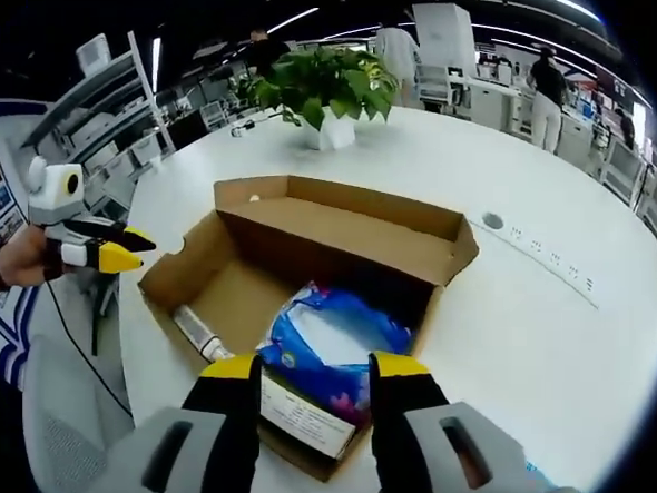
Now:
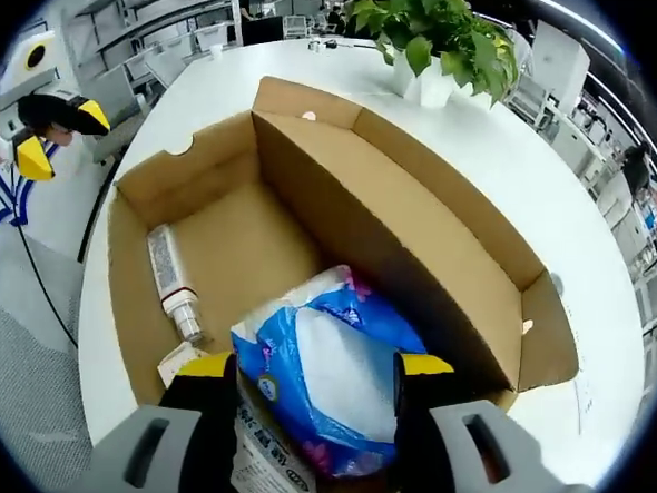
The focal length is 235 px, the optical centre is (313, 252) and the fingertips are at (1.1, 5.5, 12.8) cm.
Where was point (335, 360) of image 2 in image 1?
[323, 332]
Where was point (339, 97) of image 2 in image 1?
[268, 176]
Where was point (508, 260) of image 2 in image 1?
[434, 227]
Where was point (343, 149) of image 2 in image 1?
[287, 211]
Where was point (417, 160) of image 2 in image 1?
[343, 197]
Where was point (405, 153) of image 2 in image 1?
[332, 195]
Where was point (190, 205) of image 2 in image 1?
[197, 285]
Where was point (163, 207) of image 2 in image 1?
[179, 293]
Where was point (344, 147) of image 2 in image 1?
[287, 209]
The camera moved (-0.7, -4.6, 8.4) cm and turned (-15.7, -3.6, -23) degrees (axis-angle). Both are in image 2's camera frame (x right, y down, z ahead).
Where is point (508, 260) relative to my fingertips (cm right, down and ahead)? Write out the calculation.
In image 1: (434, 227)
Lens distortion: noticeable, but triangulation still works here
Corrected for the turn = (434, 227) rotated by (15.7, 3.6, 23) degrees = (472, 216)
Shift in y = 216 - 260 = -44 px
Pixels from centre = 216 - 252 = -36 px
Depth = (focal length × move down - pixels from centre × move ahead) / shift = (235 × (-4.6) - (-36) × 8.4) / (-44) = (-1081 - (-302.4)) / (-44) = -778.6 / (-44) = 17.7 cm
Right of the camera ≈ 19.6 cm
Down from the camera ≈ 0.8 cm
From the fingertips = (right, down, depth) - fingertips = (19.6, 0.8, 17.7) - (1.1, 5.5, 12.8) = (18.5, -4.7, 4.9) cm
Between the fingers? no
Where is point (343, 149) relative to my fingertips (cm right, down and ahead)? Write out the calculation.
In image 1: (287, 211)
Lens distortion: too large to triangulate
Depth by eye ≈ 19.0 cm
Right of the camera ≈ 2.6 cm
Down from the camera ≈ -9.0 cm
From the fingertips = (right, down, depth) - fingertips = (2.6, -9.0, 19.0) - (1.1, 5.5, 12.8) = (1.5, -14.5, 6.2) cm
Between the fingers? no
